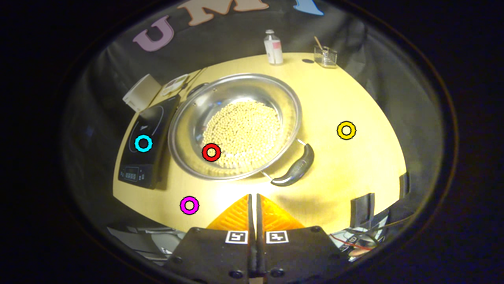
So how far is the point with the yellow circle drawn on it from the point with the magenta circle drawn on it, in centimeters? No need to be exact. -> 41 cm
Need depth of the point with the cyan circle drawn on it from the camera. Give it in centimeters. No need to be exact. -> 27 cm
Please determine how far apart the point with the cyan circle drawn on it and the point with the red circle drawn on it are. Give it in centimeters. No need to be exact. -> 23 cm
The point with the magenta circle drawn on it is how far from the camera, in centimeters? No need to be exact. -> 23 cm
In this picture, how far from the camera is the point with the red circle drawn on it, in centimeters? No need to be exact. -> 28 cm
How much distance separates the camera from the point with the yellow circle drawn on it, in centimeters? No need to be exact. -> 24 cm
